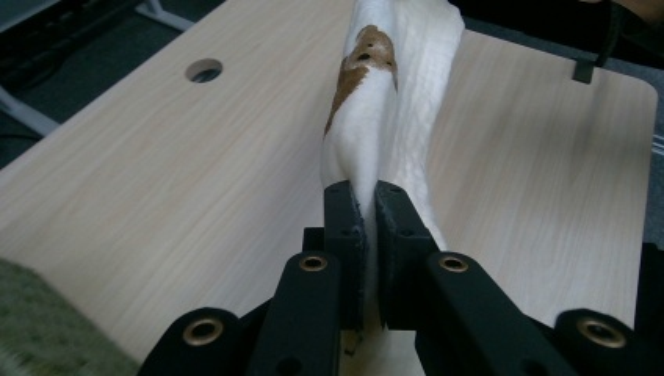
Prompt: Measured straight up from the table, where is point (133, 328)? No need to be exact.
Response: about 0 cm

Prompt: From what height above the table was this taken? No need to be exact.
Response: about 29 cm

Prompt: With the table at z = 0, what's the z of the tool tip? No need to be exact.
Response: about 19 cm

